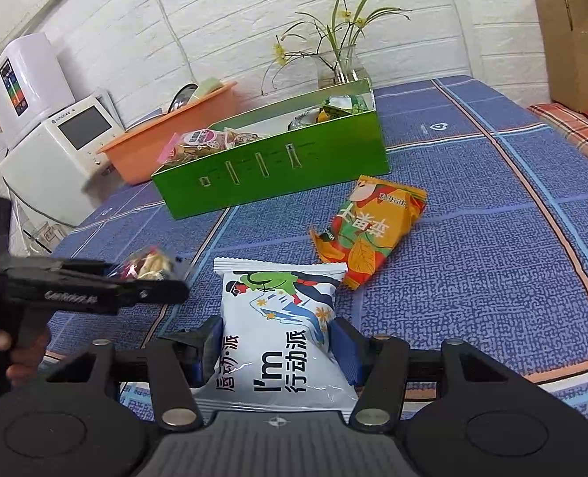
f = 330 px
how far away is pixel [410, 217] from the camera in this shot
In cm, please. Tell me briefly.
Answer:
The camera sees pixel [410, 217] at a depth of 22.9 centimeters.
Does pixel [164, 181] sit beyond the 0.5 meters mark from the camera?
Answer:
No
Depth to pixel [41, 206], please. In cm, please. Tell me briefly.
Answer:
Looking through the camera, pixel [41, 206] is about 83.5 centimeters away.
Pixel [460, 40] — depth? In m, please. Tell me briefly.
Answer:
Measured from the camera, pixel [460, 40] is 0.574 meters away.
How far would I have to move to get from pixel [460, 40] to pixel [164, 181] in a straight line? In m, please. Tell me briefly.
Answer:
The estimated distance from pixel [164, 181] to pixel [460, 40] is 0.682 meters.
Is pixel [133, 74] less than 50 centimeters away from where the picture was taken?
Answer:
No
